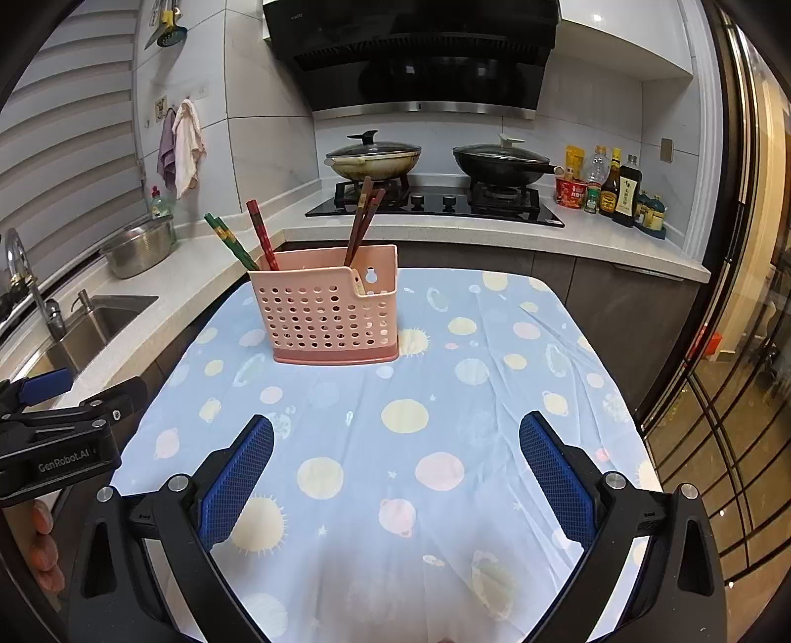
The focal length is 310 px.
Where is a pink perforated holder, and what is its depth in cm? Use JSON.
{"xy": [317, 320], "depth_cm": 37.7}
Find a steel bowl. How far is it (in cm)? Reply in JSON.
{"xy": [147, 253], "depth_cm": 62.6}
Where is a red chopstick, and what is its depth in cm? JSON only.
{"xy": [253, 210], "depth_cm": 35.4}
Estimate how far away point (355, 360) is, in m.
0.417
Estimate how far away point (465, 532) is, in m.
0.230
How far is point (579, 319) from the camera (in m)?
0.781
